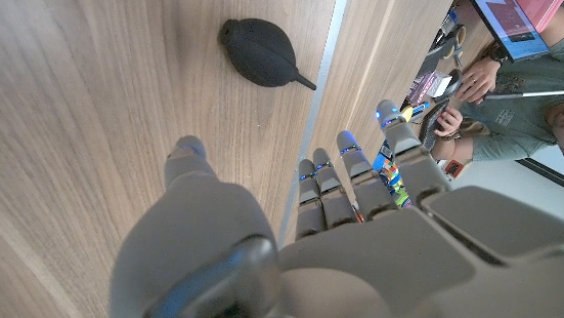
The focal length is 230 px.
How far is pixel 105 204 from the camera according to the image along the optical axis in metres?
0.248

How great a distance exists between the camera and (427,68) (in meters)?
0.587

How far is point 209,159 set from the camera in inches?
11.49

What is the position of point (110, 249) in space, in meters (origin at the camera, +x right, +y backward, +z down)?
(-0.215, -0.282, 0.104)

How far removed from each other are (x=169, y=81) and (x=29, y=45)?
89 millimetres

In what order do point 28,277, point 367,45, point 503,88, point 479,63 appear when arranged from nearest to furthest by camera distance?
point 28,277 < point 367,45 < point 479,63 < point 503,88

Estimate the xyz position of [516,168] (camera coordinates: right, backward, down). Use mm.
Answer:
(1703, -1634, 67)

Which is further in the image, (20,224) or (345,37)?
(345,37)

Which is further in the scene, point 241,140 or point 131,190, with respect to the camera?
point 241,140

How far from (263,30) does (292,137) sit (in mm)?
167

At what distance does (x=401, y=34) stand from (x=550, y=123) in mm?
1075

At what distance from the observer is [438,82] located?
0.659 meters

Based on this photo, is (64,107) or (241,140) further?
(241,140)

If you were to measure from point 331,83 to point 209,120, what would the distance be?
0.615ft

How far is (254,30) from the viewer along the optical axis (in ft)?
0.702

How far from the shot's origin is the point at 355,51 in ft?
1.107

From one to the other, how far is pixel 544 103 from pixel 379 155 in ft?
2.697

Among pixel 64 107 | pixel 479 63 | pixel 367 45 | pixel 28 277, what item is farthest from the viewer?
pixel 479 63

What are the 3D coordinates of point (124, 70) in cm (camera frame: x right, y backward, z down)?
(-13.3, -19.4, -6.8)

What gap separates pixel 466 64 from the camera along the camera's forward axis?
84.5cm

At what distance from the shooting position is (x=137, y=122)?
0.222 m

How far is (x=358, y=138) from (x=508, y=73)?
1021 mm

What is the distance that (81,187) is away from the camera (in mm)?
224
